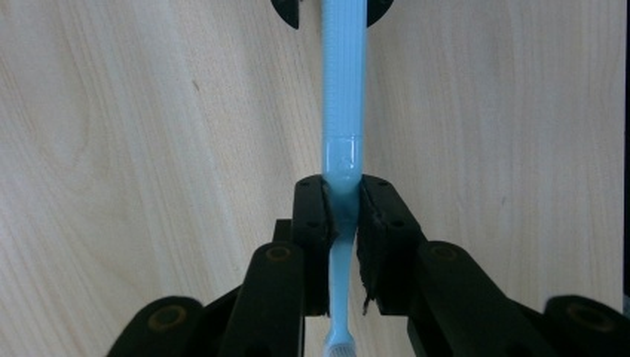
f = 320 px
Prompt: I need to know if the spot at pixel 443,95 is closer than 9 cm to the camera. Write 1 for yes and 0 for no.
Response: 0

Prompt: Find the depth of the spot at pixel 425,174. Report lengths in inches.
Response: 6.1 in

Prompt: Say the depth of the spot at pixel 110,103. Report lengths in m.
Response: 0.146 m

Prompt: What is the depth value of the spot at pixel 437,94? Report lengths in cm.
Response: 14.6 cm

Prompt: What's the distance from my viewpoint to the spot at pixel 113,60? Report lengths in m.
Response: 0.141 m

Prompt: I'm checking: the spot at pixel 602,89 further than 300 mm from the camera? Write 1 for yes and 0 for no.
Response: 0

